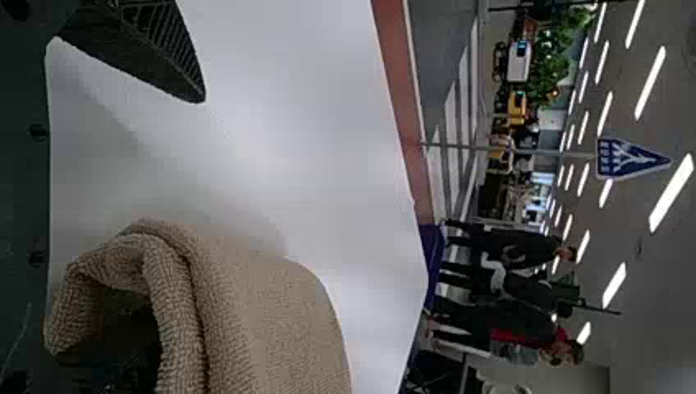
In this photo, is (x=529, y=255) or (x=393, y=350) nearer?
(x=393, y=350)

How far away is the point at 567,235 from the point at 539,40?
4.001 m

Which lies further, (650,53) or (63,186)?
(650,53)

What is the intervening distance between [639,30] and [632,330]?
179.37 inches

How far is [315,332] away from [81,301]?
0.157 m

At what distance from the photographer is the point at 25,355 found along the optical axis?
8.4 centimetres

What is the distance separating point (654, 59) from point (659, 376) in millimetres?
4127

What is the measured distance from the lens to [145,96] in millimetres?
186

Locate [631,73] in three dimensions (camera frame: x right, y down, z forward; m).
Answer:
(4.488, -1.946, 5.582)

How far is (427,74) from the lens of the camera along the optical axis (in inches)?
137.68

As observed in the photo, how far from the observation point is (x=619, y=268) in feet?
16.295

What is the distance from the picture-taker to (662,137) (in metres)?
4.434

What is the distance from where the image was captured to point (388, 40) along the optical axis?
263.7cm

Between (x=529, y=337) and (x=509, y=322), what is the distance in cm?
17.7

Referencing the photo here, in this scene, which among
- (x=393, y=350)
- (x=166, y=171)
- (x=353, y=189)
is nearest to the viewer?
(x=166, y=171)

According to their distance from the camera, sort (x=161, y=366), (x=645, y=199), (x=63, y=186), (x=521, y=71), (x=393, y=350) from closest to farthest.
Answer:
(x=161, y=366) < (x=63, y=186) < (x=393, y=350) < (x=645, y=199) < (x=521, y=71)

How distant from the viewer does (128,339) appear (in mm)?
135

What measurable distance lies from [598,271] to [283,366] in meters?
6.879

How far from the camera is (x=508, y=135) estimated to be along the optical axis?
25.036 feet

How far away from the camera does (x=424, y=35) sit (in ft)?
10.670

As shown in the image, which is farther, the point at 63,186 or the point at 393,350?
the point at 393,350

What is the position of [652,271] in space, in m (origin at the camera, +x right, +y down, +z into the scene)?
(3.646, 0.914, 4.217)

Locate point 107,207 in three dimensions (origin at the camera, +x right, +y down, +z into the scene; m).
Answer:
(-0.120, 0.006, 0.176)
